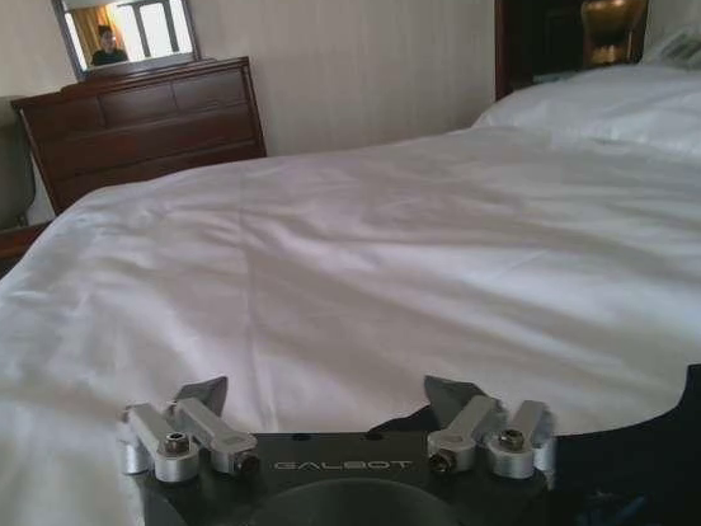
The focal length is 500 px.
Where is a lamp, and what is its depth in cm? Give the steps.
Position in the image: (612, 10)
Edges: (582, 5), (636, 24)
Apparent span = √((636 - 582)² + (24 - 5)²) = 57 px
Real span ≈ 20.5 cm
Distance from the camera = focal length × real span / apparent span = 500 × 20.5 / 57 = 179.8 cm
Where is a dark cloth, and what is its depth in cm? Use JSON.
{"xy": [102, 57], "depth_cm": 276.8}
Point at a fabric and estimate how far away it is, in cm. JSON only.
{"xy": [522, 264], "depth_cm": 47.9}
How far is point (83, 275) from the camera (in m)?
0.708
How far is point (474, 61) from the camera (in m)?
3.148
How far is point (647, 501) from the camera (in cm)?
24.7
